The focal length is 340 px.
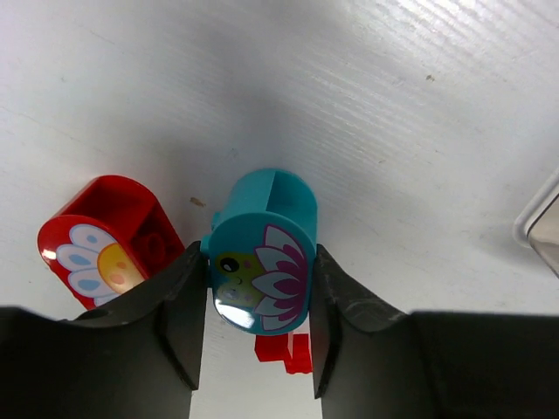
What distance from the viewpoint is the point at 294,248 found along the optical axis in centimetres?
12.1

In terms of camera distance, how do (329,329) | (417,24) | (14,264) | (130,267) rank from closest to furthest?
(329,329) < (417,24) < (130,267) < (14,264)

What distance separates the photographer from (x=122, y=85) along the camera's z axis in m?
0.124

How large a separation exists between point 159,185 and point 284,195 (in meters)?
0.054

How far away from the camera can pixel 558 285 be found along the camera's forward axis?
0.161 meters

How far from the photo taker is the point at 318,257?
0.124m

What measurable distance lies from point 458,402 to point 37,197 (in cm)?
17.8

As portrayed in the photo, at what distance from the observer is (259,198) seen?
122mm

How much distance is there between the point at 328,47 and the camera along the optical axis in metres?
0.112

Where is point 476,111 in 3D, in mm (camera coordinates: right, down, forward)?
(72, -36, 120)

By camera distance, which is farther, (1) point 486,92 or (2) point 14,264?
(2) point 14,264

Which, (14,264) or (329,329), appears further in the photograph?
(14,264)

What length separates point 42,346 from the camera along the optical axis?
4.3cm

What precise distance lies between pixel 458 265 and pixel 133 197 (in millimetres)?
150

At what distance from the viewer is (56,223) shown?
122 millimetres

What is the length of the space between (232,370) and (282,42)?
0.194m

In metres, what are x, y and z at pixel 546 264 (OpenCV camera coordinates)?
(0.126, 0.024, 0.156)
